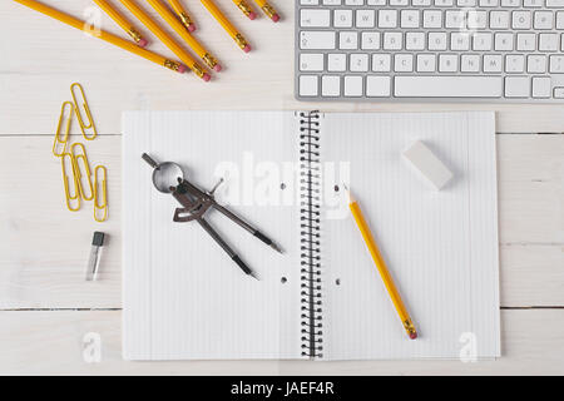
distance camera the yellow pencil at (381, 267)
roughly 609 mm

how far is the open spiral notebook at (311, 236) from the yellow pencil at (381, 267) in real life
roughly 64 mm

Please report the distance between the lens and the spiral binding coil.
roughly 616 mm

Give me the range from the camera to the lined notebook page at (188, 257).
roughly 616 mm

Compute the depth of the keyboard key at (448, 87) in camera coordinates.
roughly 615 mm

Could you estimate how far the gold paper clip at (67, 184) is from the camera?
roughly 620 mm

What's the spatial distance between the keyboard key at (448, 87) and the gold paper clip at (67, 184)?
roughly 333 mm

Find the depth of the surface at (0, 63).
roughly 619 mm

